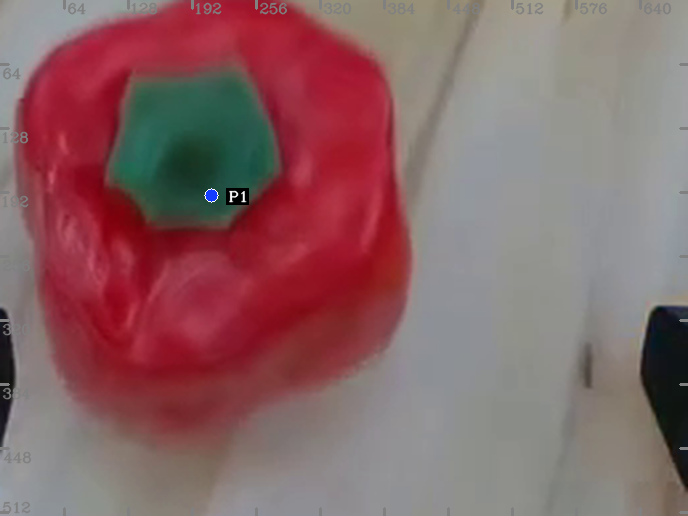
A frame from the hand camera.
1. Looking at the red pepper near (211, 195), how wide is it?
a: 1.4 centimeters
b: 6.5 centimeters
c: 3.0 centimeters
b
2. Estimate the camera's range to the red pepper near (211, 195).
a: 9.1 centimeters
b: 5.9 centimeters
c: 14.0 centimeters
c
